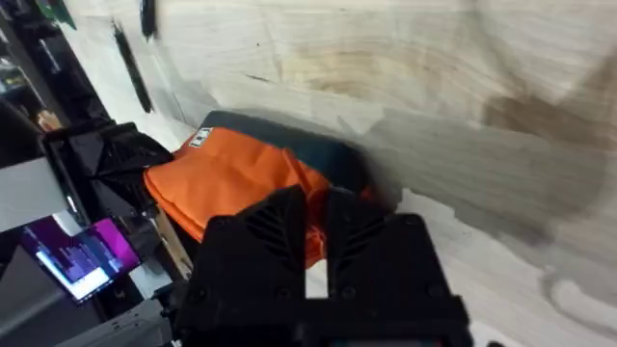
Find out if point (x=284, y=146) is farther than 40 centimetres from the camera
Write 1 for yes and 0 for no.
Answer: 0
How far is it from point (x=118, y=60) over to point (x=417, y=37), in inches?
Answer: roughly 21.6 inches
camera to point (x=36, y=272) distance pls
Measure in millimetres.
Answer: roughly 2644 millimetres
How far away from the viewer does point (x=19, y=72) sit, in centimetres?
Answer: roughly 195.8 centimetres
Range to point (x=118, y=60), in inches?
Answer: roughly 21.9 inches
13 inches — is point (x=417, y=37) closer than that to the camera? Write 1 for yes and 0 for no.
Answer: 1
